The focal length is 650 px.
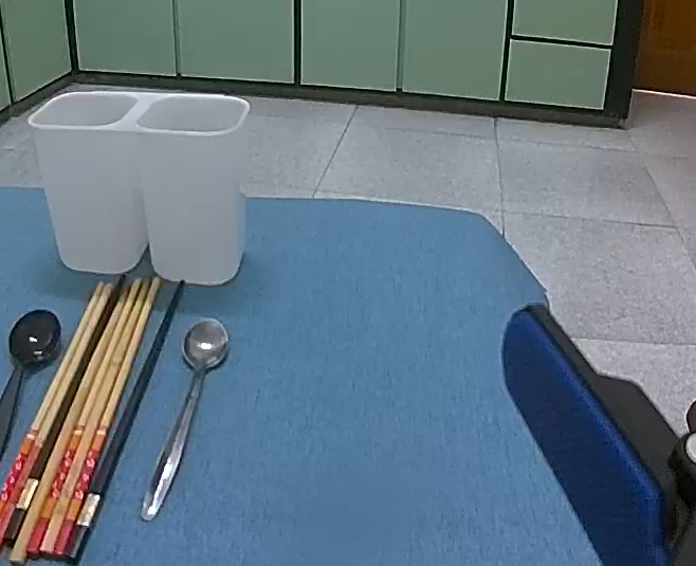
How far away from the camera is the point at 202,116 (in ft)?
1.479

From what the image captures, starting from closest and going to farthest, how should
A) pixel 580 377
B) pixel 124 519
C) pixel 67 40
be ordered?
pixel 580 377 < pixel 124 519 < pixel 67 40

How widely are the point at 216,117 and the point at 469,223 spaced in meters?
0.241

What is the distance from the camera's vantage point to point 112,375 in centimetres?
37.3

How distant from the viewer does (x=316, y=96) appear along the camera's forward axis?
229.2 cm

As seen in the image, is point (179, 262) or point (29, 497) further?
point (179, 262)

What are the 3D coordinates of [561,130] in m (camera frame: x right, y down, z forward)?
(0.747, -0.488, 2.120)

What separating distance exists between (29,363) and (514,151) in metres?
1.802

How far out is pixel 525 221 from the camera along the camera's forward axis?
161.5 centimetres

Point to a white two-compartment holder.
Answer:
[142,199]

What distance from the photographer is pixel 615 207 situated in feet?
5.544

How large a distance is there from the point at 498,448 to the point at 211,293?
227 millimetres

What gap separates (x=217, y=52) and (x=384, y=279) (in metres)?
2.002

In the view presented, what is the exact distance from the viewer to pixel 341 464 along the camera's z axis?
34.1 cm

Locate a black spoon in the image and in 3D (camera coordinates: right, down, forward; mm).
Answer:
[18,379], at (-196, 67, 361)

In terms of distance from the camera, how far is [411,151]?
1930 mm

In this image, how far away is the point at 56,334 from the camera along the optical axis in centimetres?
39.8

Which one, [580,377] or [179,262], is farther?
[179,262]

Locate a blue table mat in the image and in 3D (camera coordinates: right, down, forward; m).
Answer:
(317,563), at (-0.009, 0.135, 0.290)

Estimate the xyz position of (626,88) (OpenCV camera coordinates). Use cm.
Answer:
(100.0, -62.0, 206.5)

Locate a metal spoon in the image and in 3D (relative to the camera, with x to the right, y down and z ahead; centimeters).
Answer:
(186,411), at (-8.9, 7.6, 36.2)
